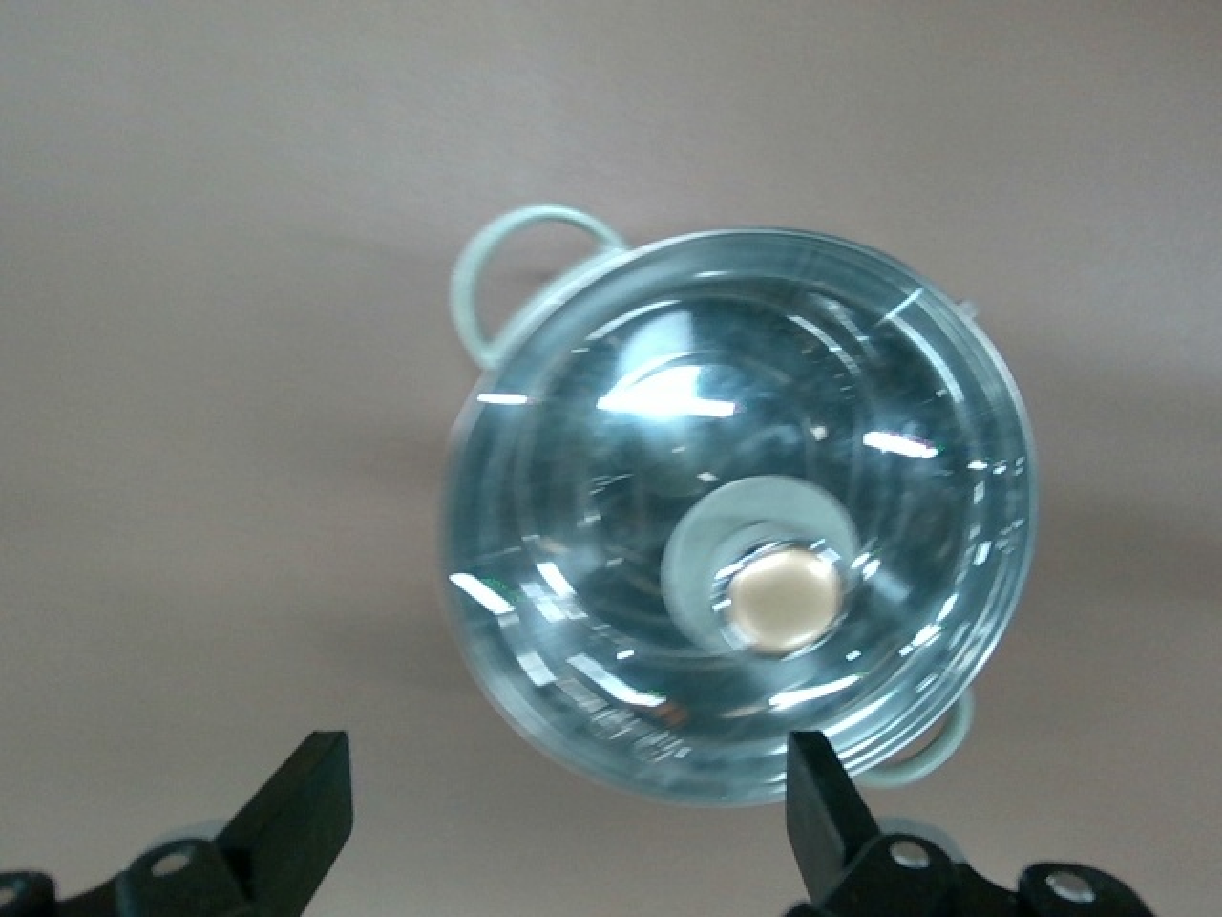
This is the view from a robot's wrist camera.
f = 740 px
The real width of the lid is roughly twenty-four centimetres.
